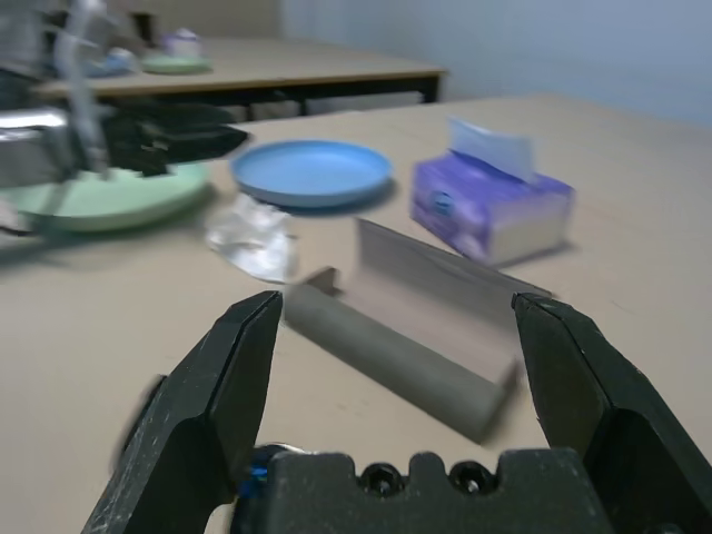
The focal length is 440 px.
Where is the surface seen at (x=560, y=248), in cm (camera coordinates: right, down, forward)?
(19.7, -1.7, 41.2)

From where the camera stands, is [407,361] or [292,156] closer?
[407,361]

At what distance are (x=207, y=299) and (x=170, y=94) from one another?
96.5 centimetres

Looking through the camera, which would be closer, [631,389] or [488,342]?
[631,389]

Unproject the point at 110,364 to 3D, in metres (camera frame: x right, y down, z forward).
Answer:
(-0.144, 0.058, 0.258)

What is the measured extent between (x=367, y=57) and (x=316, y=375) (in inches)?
63.61

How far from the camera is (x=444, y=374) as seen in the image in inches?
9.12

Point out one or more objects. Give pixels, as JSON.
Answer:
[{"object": "glasses case", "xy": [413, 329]}]

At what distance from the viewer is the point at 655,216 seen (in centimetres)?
48.8

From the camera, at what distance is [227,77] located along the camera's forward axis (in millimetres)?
1169

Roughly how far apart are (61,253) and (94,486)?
0.235m

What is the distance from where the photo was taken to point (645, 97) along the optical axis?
4.135 ft

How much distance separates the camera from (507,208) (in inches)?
13.91

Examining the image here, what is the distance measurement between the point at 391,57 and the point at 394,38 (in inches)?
19.40

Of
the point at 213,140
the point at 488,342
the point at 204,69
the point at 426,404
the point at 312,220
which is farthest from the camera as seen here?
the point at 204,69

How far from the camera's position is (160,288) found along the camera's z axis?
32.5 cm

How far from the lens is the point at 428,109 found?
0.928m

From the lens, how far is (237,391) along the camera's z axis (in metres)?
0.089
